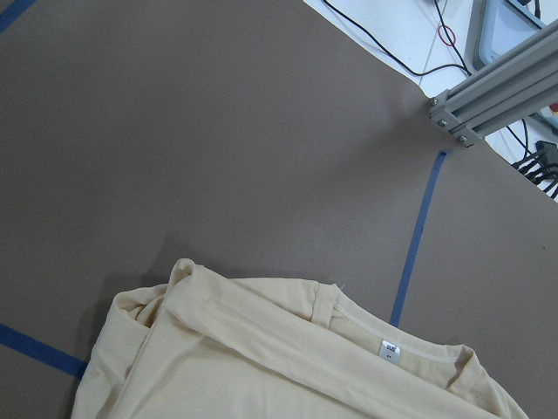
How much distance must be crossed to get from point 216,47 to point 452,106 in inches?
10.14

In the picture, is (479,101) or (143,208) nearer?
(143,208)

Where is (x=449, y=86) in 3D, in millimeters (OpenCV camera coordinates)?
(283, -208, 675)

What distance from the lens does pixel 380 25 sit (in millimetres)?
641

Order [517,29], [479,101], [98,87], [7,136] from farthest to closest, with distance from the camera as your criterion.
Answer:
1. [517,29]
2. [479,101]
3. [98,87]
4. [7,136]

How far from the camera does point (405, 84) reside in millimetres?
465

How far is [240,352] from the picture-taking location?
0.303 metres

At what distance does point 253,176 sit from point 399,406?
23.3cm

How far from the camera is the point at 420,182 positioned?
0.434 meters

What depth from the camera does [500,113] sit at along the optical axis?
0.426 m

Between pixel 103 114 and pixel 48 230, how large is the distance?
0.316ft

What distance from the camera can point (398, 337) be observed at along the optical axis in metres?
0.367

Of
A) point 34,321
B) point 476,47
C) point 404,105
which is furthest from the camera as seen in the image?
point 476,47

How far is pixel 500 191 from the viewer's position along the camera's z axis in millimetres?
488

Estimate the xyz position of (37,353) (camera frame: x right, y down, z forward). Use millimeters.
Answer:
(-150, 88, 251)

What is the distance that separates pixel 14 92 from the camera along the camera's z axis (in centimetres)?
28.5

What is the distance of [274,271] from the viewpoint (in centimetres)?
33.4

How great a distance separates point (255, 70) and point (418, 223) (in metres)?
0.223

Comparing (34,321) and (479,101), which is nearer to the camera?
(34,321)

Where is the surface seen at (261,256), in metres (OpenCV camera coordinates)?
(-0.015, 0.036, 0.332)

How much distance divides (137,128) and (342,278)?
212 millimetres

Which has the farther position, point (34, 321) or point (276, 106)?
point (276, 106)

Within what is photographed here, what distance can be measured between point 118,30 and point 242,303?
0.243m
